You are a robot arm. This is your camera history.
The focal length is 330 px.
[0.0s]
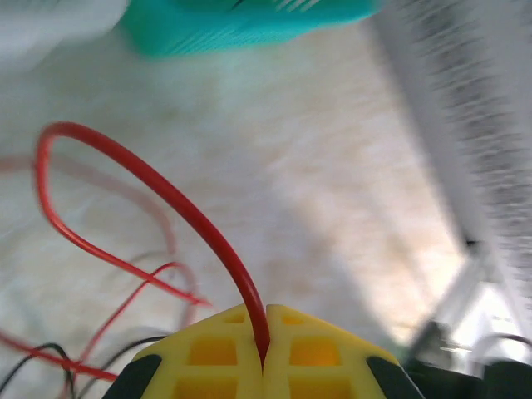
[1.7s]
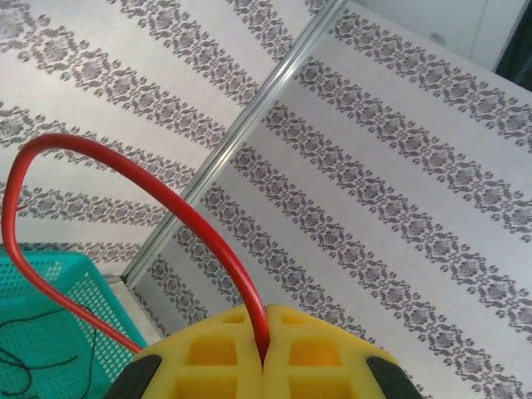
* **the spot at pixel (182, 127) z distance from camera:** 28.7 inches
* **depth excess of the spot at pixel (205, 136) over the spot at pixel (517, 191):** 7.9 inches
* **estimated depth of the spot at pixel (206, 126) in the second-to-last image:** 12.2 inches
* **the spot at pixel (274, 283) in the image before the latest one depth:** 12.5 inches
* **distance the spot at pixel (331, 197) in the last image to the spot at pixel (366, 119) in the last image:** 7.5 inches
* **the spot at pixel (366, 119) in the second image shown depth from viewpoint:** 28.8 inches
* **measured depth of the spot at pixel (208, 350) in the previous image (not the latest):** 2.9 inches
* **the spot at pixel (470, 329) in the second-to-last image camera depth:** 20.0 inches
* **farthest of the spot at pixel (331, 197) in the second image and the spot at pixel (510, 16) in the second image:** the spot at pixel (510, 16) in the second image
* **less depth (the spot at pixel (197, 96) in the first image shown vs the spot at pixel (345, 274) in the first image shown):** the spot at pixel (197, 96) in the first image shown
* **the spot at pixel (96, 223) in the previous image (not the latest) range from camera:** 9.4 inches
